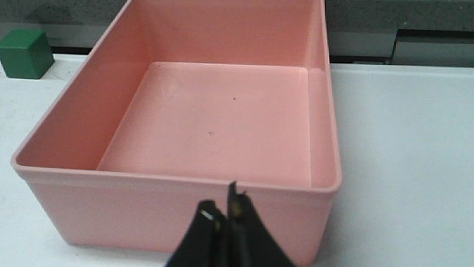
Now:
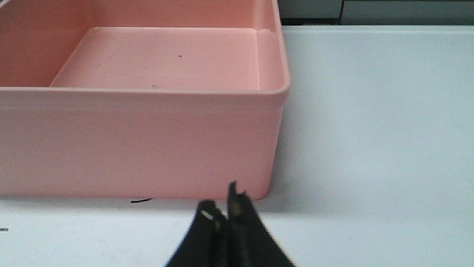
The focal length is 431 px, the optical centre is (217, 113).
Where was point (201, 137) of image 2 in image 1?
hidden
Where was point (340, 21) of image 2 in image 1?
[391, 60]
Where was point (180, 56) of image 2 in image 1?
[234, 98]
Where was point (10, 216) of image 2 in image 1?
[90, 265]
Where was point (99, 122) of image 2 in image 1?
[170, 200]
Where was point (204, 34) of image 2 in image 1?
[256, 73]
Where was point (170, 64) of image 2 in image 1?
[225, 107]
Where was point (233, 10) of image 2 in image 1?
[286, 50]
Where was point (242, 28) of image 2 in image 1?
[294, 66]
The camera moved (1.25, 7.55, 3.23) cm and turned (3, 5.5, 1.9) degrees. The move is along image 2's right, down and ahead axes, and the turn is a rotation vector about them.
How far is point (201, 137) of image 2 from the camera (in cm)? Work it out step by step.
Match in image 1: hidden, so can't triangulate
Depth ≈ 27.7 cm
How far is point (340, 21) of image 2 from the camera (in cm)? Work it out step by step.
Match in image 1: (391, 60)
Lens distortion: small
With the camera's turn undone = (391, 60) rotated by (-3, -5.5, -1.9) degrees = (342, 79)
Disparity in y = 79 - 21 = 58 px
Pixels from centre = 79 - 113 = -34 px
Depth = (focal length * move down - pixels from centre * move ahead) / disparity = (431 * 7.55 - (-34) * 3.23) / 58 = (3254.05 - (-109.82)) / 58 = 3363.87 / 58 = 58.0 cm
